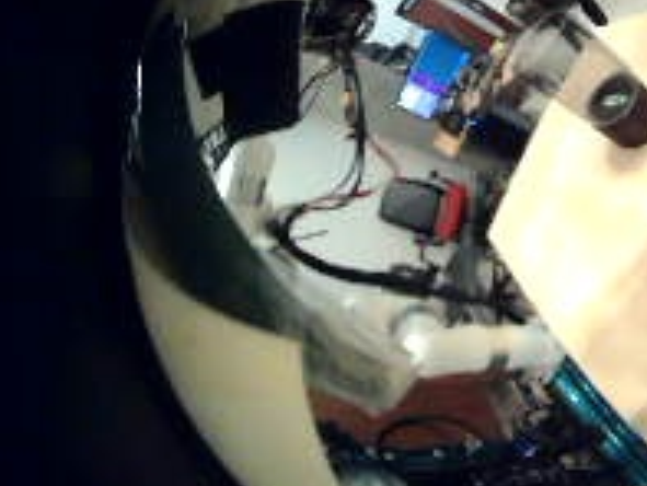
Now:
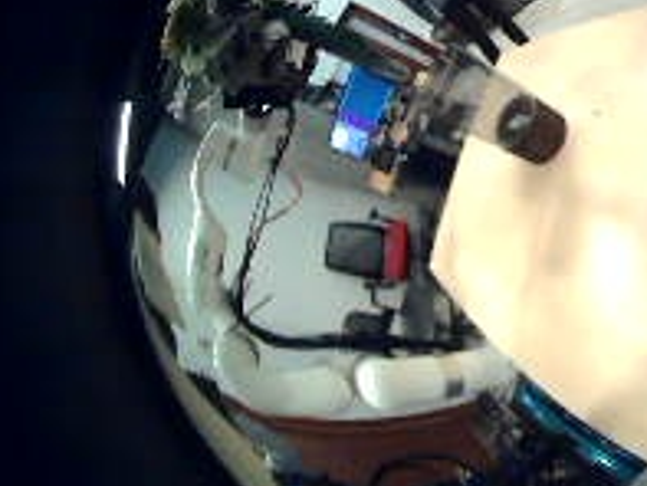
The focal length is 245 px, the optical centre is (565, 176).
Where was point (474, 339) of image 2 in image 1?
[518, 311]
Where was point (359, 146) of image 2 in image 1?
[428, 107]
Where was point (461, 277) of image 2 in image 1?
[519, 249]
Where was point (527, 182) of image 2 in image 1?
[607, 164]
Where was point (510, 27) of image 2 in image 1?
[590, 6]
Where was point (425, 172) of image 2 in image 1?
[491, 141]
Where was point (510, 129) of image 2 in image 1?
[604, 106]
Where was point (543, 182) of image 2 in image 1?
[625, 166]
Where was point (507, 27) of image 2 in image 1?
[586, 5]
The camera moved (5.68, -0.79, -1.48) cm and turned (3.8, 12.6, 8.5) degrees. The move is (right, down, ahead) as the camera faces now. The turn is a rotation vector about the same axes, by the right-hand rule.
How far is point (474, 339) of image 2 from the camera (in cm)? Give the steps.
Match in image 1: (518, 311)
Lens distortion: too large to triangulate
Depth ≈ 145.9 cm
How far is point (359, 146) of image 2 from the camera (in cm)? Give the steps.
Match in image 1: (428, 107)
Lens distortion: too large to triangulate
Depth ≈ 162.2 cm
